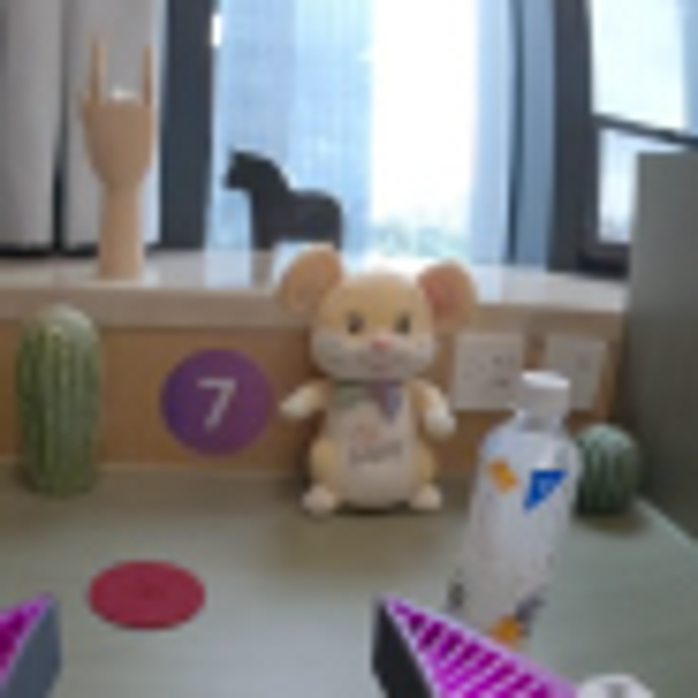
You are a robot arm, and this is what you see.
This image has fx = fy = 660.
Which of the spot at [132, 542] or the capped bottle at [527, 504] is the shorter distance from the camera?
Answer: Going with the capped bottle at [527, 504].
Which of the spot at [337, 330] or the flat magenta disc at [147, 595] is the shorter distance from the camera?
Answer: Going with the flat magenta disc at [147, 595].
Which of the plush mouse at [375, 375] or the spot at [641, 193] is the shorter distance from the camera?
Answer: Going with the plush mouse at [375, 375].
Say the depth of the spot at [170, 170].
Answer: The depth is 1083mm.
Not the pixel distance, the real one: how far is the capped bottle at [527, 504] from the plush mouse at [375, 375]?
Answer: I get 291mm.
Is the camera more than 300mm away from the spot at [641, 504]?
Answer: Yes
